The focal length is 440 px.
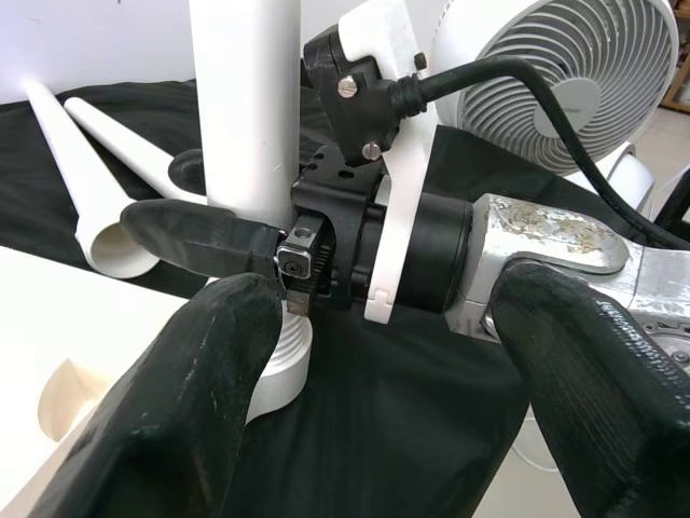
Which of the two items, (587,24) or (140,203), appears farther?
(587,24)

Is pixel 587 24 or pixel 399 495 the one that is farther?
pixel 587 24

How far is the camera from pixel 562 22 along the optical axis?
43.2 cm

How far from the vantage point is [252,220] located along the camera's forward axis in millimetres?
168

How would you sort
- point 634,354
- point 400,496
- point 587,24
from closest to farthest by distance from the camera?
point 634,354
point 400,496
point 587,24

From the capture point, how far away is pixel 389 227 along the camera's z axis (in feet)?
0.502

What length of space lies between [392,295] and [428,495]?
12.8 centimetres

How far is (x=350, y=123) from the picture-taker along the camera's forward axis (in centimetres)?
13.4

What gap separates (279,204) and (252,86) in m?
0.045

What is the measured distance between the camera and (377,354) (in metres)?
0.295

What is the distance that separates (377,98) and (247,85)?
0.177 ft

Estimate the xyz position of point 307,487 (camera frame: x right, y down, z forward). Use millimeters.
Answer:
(-21, 116, 224)

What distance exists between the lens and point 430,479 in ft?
0.758

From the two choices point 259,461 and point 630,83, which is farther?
point 630,83

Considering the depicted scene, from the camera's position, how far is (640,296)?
0.146 metres

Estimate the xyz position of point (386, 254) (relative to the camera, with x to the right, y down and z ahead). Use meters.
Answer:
(0.013, -0.002, 0.156)

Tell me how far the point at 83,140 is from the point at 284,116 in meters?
0.354

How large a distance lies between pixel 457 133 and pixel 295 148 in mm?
376

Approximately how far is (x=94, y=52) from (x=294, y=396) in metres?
0.478

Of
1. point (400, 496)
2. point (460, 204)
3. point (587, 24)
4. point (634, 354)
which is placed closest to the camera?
point (634, 354)

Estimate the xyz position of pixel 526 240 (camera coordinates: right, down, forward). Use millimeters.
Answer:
(59, -7, 146)

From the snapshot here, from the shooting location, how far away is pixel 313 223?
159 mm

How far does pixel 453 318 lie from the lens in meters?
0.168
